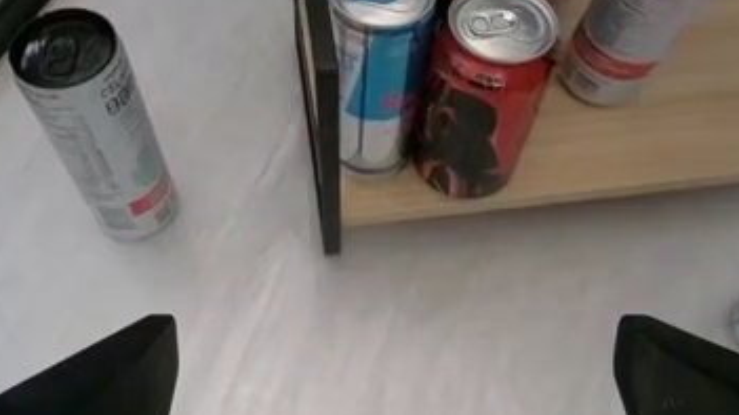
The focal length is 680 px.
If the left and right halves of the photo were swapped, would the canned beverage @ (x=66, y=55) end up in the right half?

yes

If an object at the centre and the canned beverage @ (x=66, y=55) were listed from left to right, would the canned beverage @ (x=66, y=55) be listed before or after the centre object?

before

